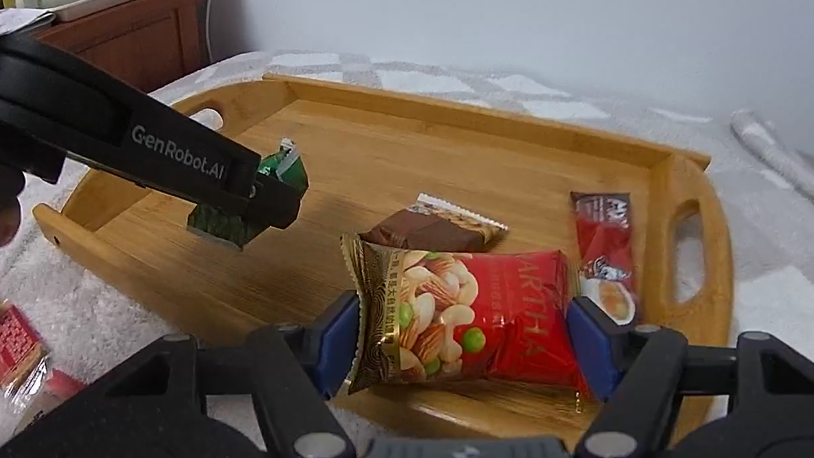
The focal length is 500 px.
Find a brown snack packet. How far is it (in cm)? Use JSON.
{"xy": [438, 225], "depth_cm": 24.6}
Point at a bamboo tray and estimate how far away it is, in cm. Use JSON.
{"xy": [374, 150], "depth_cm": 34.2}
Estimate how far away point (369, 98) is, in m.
0.395
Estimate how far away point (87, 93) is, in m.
0.081
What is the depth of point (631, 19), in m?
0.543
